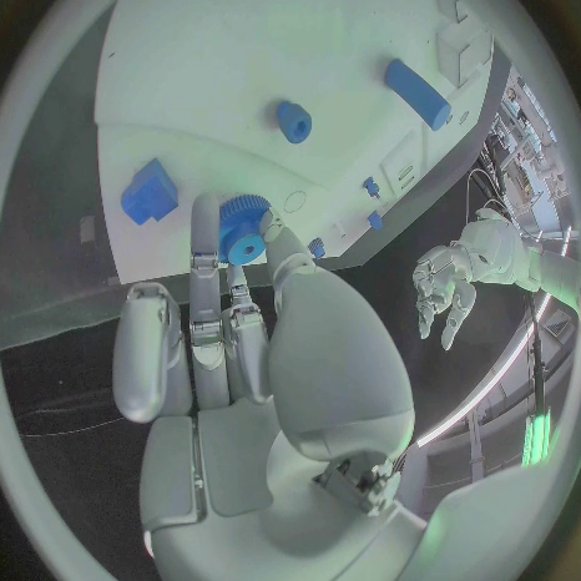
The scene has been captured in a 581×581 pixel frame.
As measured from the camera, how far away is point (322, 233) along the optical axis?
0.232m

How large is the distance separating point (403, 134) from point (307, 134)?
0.143 meters

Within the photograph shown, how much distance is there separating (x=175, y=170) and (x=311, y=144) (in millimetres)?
79

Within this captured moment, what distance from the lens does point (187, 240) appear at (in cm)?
11.5

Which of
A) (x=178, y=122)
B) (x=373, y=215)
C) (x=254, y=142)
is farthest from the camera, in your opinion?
(x=373, y=215)

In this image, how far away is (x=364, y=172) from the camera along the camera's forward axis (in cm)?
15.4

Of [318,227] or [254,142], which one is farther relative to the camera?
[318,227]

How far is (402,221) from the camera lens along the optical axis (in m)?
0.444

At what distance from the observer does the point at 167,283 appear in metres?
0.147

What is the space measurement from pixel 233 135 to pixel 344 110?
0.065 meters

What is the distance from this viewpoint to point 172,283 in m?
0.152

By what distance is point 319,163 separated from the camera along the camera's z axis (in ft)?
0.343

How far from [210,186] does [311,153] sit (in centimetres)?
6.6

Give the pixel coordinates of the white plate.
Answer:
[241, 66]

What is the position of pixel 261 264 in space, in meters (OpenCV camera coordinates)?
(-0.040, -0.028, 0.226)

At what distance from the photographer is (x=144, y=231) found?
0.274 ft

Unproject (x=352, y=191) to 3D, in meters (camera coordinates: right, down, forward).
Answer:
(0.072, -0.092, 0.176)

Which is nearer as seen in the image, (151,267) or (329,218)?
(151,267)
